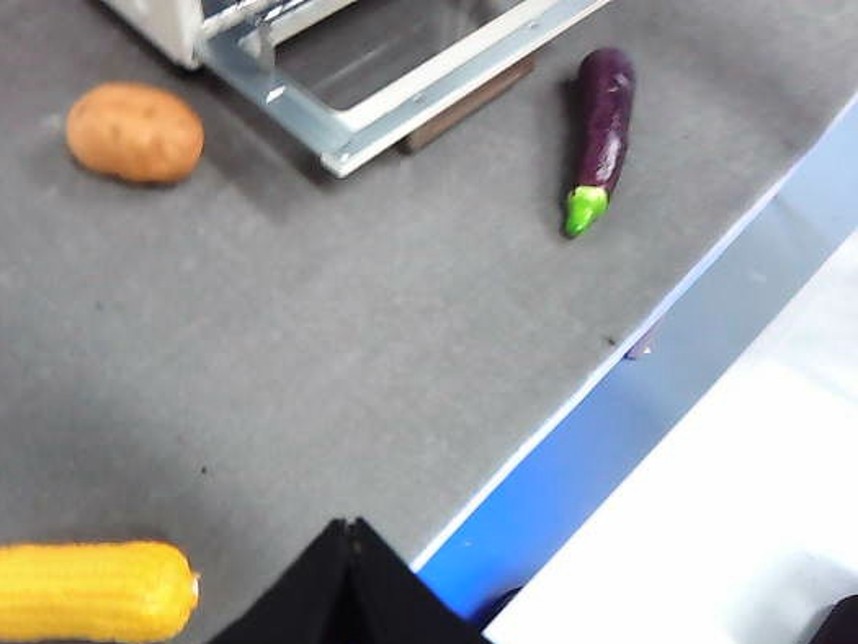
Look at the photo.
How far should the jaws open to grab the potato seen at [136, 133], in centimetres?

Approximately 6.4 centimetres

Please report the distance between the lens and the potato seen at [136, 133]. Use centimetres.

Approximately 48.0 centimetres

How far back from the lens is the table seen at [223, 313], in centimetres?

Approximately 47.6 centimetres

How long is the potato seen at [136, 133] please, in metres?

Approximately 0.090 metres

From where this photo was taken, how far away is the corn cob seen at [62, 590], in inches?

Approximately 13.8 inches

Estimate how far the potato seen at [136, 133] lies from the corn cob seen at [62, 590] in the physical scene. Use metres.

Approximately 0.291 metres

